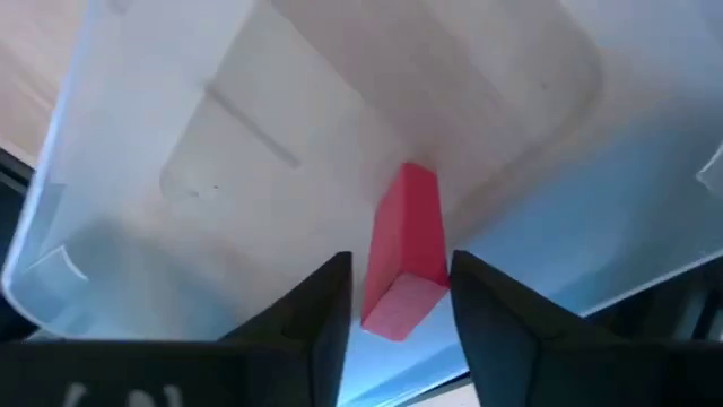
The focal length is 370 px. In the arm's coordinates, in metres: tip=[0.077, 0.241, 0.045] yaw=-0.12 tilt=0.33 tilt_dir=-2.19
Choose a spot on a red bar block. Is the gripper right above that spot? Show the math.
Red bar block: at (408, 284)
Spot straight below the gripper: (403, 258)
Error right in the picture ≈ 0.002 m
Error up in the picture ≈ 0.000 m
Picture right, in the arm's axes = (cos(yaw), sin(yaw)) = (cos(-0.12), sin(-0.12)) = (0.993, -0.120)
Picture up, in the arm's axes = (-sin(yaw), cos(yaw)) = (0.120, 0.993)
Move = error right × picture right + error up × picture up = 0.002 × (0.993, -0.120) + 0.000 × (0.120, 0.993) = (0.002, 0.000) m
New position = tip + move = (0.077, 0.241) + (0.002, 0.000) = (0.079, 0.241) m
Distance to move = √(0.002² + 0.000²) = 0.002 m
Lined up (within 0.02 m)? 0.002 < 0.02, so yes
